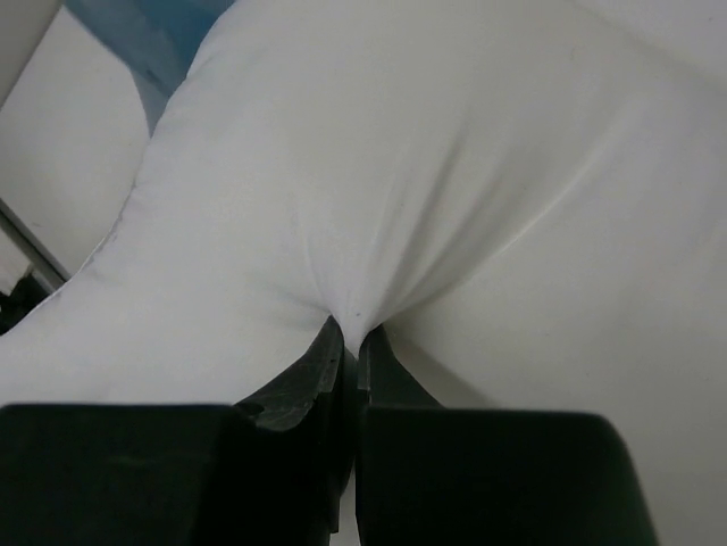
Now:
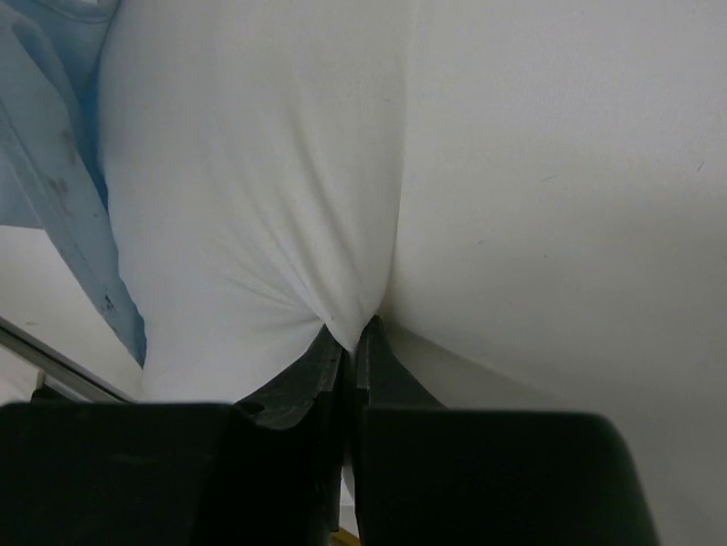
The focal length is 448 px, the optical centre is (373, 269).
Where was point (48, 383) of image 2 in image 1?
[33, 275]
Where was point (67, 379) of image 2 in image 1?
[52, 272]
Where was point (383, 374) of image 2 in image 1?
on the gripper
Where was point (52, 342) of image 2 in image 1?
[50, 240]
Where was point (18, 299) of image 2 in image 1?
[34, 197]
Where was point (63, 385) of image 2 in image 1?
[44, 278]
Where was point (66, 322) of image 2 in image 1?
[67, 228]
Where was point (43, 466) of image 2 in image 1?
on the gripper
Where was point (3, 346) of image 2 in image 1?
[9, 230]
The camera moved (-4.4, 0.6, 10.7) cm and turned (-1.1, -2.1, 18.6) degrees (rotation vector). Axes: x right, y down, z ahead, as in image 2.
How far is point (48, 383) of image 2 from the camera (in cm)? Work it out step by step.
Match in image 1: (33, 275)
Lens distortion: small
With the camera's turn undone = (33, 275) rotated by (1.1, 2.1, -18.6) degrees = (76, 369)
Disparity in x = 76 - 48 = 28 px
Pixels from centre = 76 - 373 = -297 px
Depth = (focal length * move right - pixels from centre * move ahead) / disparity = (448 * (-4.4) - (-297) * 10.7) / 28 = (-1971.2 - (-3177.9)) / 28 = 1206.7 / 28 = 43.1 cm
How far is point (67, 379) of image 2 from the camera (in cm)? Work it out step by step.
Match in image 1: (52, 272)
Lens distortion: small
With the camera's turn undone = (52, 272) rotated by (1.1, 2.1, -18.6) degrees = (92, 361)
Disparity in x = 92 - 67 = 25 px
Pixels from centre = 92 - 373 = -281 px
Depth = (focal length * move right - pixels from centre * move ahead) / disparity = (448 * (-4.4) - (-281) * 10.7) / 25 = (-1971.2 - (-3006.7)) / 25 = 1035.5 / 25 = 41.4 cm
